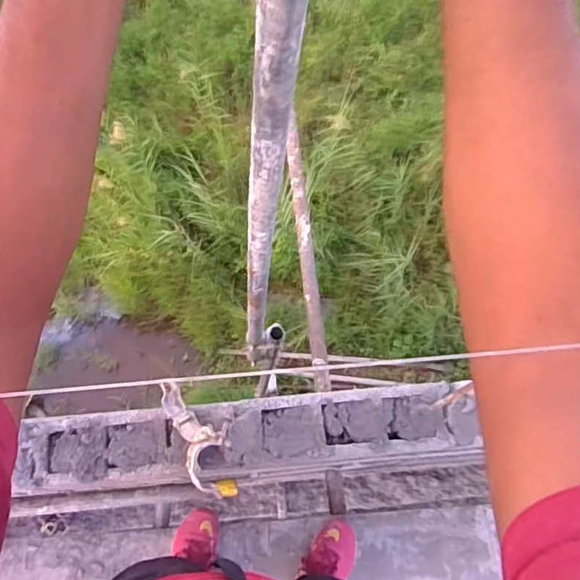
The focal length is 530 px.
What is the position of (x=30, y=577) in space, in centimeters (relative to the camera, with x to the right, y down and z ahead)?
(-71.4, 79.1, 131.3)

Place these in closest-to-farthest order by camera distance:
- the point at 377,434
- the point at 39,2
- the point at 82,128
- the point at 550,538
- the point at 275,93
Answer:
the point at 550,538 → the point at 39,2 → the point at 82,128 → the point at 275,93 → the point at 377,434

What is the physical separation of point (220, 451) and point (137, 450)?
0.16 meters

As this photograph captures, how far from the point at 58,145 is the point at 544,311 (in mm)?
275

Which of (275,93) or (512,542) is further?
(275,93)

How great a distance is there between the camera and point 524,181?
0.29 m

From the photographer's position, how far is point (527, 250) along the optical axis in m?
0.29

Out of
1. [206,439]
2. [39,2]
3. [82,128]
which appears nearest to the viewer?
[39,2]

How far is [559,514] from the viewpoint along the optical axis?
226 mm

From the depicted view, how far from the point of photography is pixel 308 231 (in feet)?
6.32

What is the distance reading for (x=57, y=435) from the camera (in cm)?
96.1

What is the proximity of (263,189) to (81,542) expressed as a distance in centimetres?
116.6

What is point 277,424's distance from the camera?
101.4 centimetres

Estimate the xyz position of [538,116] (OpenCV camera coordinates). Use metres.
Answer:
(0.123, -0.086, 0.294)

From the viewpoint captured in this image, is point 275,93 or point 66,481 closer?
point 275,93

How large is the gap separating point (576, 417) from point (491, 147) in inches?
5.69

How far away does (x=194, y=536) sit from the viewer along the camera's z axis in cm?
136.9

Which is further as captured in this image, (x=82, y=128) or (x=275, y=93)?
(x=275, y=93)

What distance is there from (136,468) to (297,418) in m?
0.33

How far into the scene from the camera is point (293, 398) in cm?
104.5

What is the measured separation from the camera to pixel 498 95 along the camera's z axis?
0.996 feet

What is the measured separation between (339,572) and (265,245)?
3.092ft

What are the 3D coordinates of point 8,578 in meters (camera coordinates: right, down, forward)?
(-0.781, 0.802, 1.316)
